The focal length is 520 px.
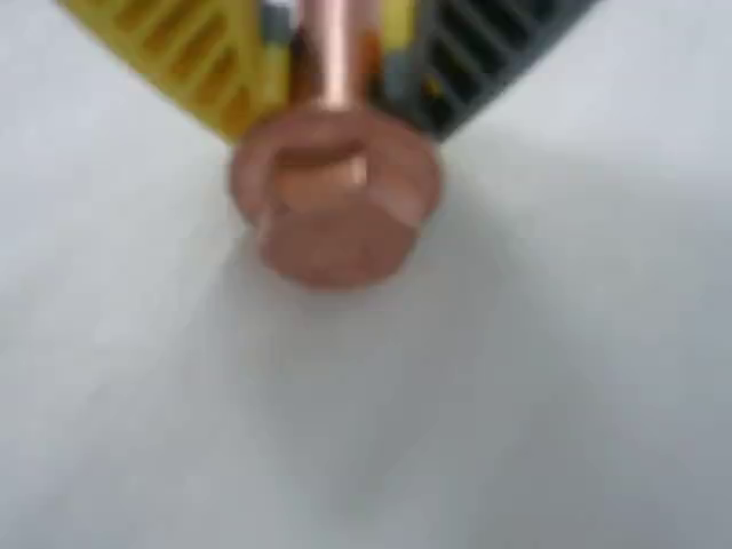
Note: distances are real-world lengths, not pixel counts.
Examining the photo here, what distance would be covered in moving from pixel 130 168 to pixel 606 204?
0.119 meters

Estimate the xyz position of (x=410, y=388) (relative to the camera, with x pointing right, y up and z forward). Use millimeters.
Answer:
(13, -34, 153)

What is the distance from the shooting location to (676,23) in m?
0.109

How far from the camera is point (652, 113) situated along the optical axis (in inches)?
4.59

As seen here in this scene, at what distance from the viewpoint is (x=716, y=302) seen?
134 millimetres

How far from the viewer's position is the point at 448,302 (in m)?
0.141

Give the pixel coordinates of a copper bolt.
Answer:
(337, 219)

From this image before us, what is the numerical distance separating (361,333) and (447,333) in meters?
0.024

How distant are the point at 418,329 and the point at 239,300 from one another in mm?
51

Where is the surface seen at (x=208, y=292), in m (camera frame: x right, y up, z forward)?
(-0.044, -0.005, 0.145)

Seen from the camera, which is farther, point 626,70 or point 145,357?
point 145,357

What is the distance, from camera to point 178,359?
155mm

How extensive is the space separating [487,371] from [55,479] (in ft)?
0.487

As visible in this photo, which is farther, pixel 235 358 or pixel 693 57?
pixel 235 358

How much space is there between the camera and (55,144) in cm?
13.1

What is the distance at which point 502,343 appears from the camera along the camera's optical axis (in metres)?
0.144

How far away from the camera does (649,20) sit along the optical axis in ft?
0.358
